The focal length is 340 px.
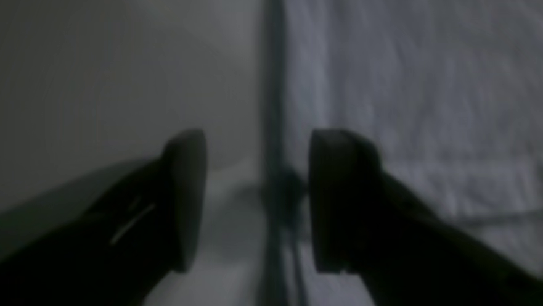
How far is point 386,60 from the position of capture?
6.39 inches

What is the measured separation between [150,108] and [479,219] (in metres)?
0.188

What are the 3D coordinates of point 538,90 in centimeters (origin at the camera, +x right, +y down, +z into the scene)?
(16.5, -3.8, 20.9)

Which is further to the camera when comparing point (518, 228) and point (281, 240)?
point (518, 228)

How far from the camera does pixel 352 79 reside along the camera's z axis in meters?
0.155

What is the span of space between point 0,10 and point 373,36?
0.143m

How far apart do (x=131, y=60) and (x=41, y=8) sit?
0.030 metres

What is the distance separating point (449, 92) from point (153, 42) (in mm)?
148

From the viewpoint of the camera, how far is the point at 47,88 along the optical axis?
0.111m

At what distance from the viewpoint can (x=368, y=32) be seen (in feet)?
0.516

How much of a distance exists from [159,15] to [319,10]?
0.219 feet

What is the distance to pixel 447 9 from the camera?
0.575 feet

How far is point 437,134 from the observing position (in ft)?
0.582

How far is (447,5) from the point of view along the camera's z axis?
17.5cm

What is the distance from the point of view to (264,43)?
5.47 inches

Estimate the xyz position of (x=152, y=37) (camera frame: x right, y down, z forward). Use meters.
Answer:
(-0.043, -0.042, 0.123)

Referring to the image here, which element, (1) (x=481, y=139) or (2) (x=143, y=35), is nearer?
(2) (x=143, y=35)

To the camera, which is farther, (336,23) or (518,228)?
(518,228)

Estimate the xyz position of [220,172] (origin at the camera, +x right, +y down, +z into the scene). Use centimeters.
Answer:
(-2.0, 0.8, 13.5)

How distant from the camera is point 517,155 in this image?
0.668 feet
